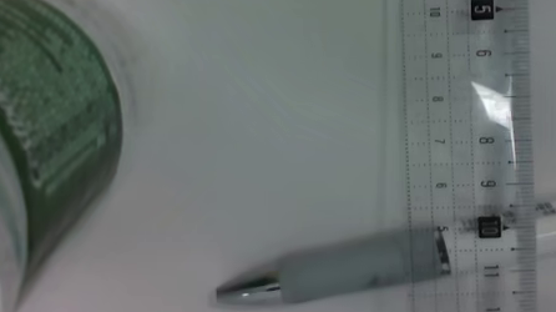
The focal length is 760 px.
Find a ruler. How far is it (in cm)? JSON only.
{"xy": [461, 53], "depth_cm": 17.8}
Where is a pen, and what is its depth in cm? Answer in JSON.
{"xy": [421, 257], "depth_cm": 18.4}
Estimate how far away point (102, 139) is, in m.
0.14
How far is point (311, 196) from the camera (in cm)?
18.4
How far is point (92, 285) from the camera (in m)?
0.19
